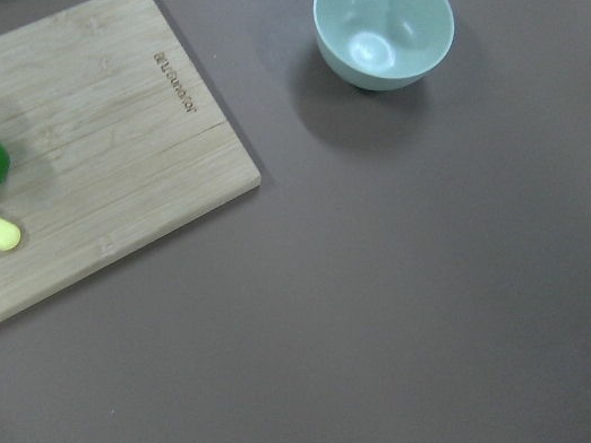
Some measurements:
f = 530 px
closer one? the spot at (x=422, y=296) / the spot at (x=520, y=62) The spot at (x=422, y=296)
